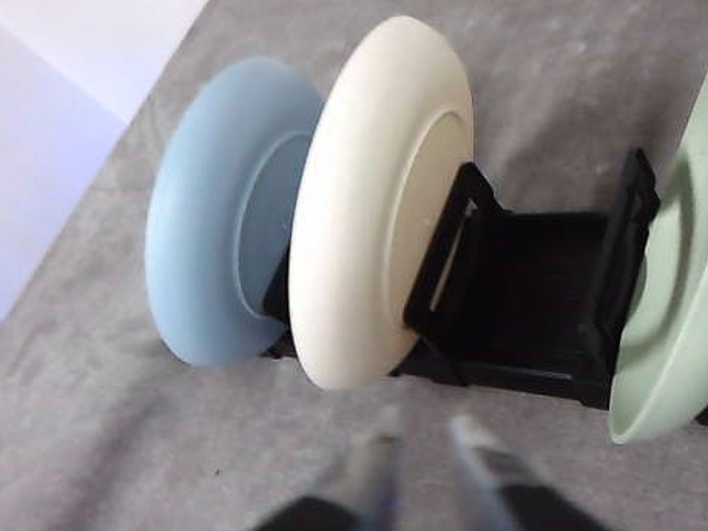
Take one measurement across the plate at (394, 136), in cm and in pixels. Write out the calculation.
Real span ≈ 17.7 cm
Edges: (321, 385), (429, 27)
Span in the image = sqrt((429 - 321)^2 + (385 - 27)^2) = 374 px
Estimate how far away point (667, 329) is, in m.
0.348
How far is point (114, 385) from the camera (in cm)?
62.6
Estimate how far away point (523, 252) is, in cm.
43.8
